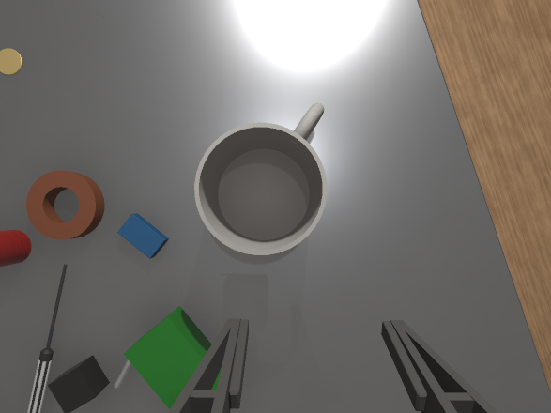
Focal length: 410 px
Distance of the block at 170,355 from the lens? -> 33.2 cm.
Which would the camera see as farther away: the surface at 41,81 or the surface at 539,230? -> The surface at 539,230.
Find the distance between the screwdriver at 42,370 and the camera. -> 36.2 cm.
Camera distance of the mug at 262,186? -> 37.2 cm.
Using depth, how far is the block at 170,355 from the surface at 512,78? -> 115.8 cm.
